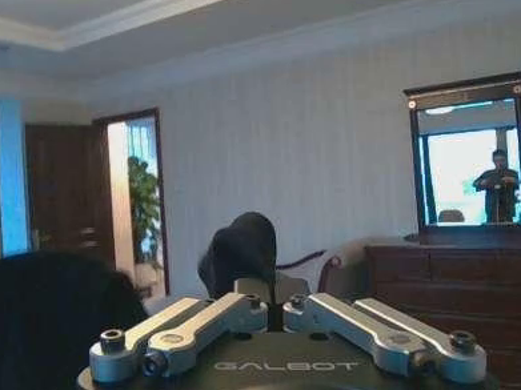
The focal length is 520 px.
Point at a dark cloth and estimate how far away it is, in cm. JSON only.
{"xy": [503, 200], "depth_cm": 325.1}
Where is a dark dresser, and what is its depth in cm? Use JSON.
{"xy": [511, 293], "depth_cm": 282.1}
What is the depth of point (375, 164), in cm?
374.0
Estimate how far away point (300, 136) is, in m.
4.074
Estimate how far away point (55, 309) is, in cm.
34.4
